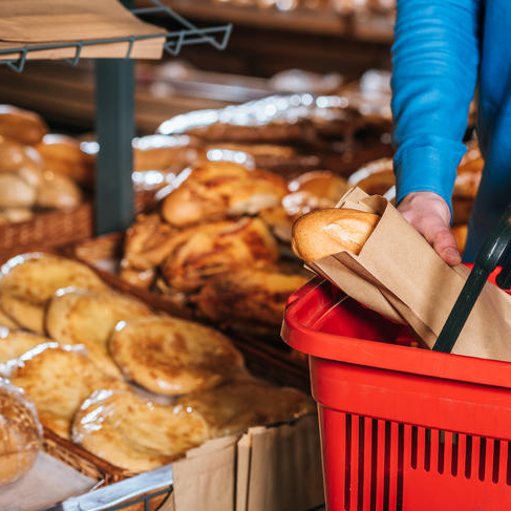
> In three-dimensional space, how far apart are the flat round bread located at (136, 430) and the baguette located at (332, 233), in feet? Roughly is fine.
approx. 2 ft
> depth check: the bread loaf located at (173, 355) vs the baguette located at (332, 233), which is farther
the bread loaf
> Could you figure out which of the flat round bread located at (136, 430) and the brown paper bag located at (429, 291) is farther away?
the flat round bread
